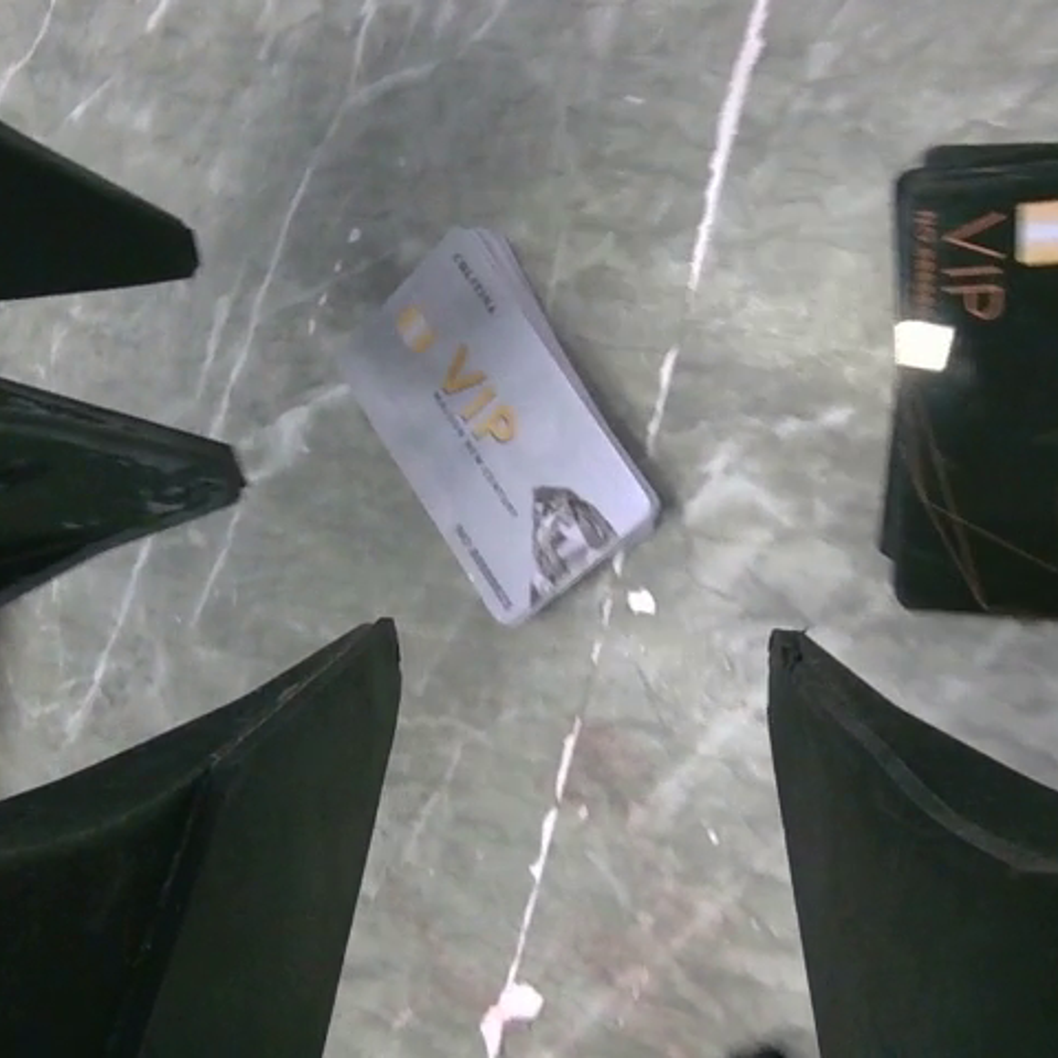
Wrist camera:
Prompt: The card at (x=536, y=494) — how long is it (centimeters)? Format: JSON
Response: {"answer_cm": 8.7}

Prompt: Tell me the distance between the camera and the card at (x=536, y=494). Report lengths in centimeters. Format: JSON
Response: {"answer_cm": 23.4}

